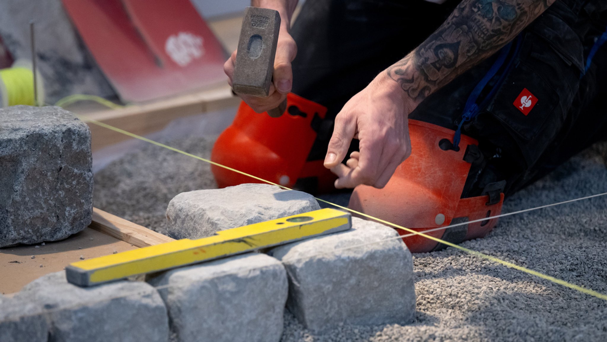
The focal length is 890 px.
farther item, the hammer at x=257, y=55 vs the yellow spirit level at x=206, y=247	the hammer
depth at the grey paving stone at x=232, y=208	111.4 cm
